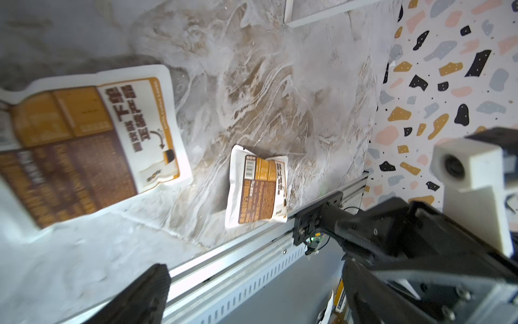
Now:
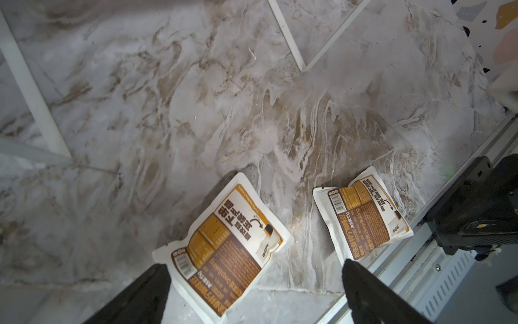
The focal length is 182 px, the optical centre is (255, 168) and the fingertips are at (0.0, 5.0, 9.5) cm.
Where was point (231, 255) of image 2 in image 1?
[99, 157]
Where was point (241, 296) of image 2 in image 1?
[90, 214]
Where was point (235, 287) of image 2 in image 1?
[86, 199]
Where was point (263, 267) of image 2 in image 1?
[141, 193]
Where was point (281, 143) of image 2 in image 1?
[228, 76]
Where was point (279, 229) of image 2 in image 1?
[181, 163]
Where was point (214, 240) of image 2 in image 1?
[79, 123]
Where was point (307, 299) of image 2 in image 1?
[176, 244]
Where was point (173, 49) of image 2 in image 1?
out of view
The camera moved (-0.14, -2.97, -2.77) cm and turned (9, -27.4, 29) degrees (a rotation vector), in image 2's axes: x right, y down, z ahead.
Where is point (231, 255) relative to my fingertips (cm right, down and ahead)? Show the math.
Same point in image 1: (99, 157)
Lens distortion: small, but non-square pixels can throw off triangulation
Estimated depth ~ 17.6 cm
Right of the camera ~ -2.4 cm
Down from the camera ~ 7.9 cm
Offset = (right, down, depth) - fingertips = (-2.4, 7.9, 17.6) - (0.0, 5.0, 9.5) = (-2.4, 2.9, 8.1) cm
Between the fingers? no
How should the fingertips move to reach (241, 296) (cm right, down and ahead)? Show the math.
Same point in image 1: (90, 214)
Lens distortion: small, but non-square pixels can throw off triangulation
Estimated depth ~ 19.6 cm
Right of the camera ~ -1.6 cm
Down from the camera ~ 12.9 cm
Offset = (right, down, depth) - fingertips = (-1.6, 12.9, 19.6) - (0.0, 5.0, 9.5) = (-1.6, 7.9, 10.1) cm
Between the fingers? no
